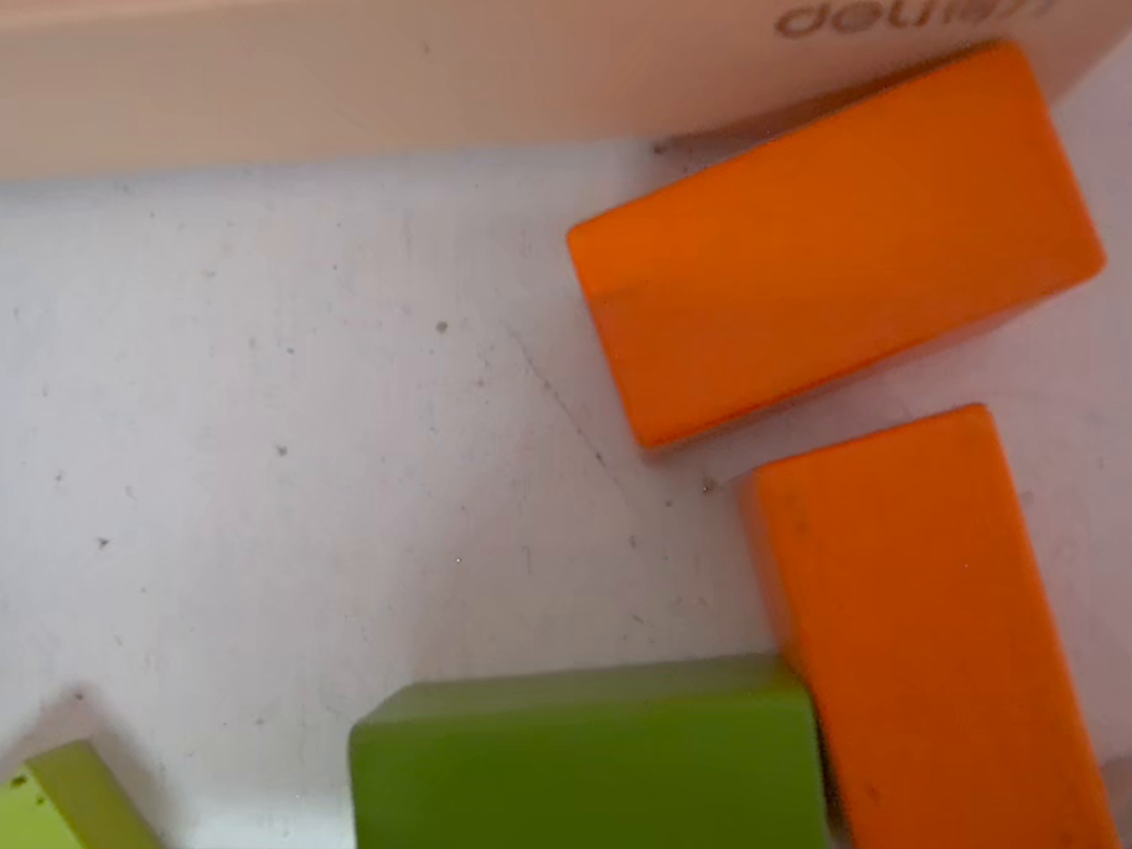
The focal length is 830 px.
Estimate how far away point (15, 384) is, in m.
0.151
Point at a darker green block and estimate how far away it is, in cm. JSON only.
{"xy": [589, 805], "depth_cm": 10.9}
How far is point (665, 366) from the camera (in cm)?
10.9
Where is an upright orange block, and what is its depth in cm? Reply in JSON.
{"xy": [936, 681], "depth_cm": 10.4}
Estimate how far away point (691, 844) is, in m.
0.107
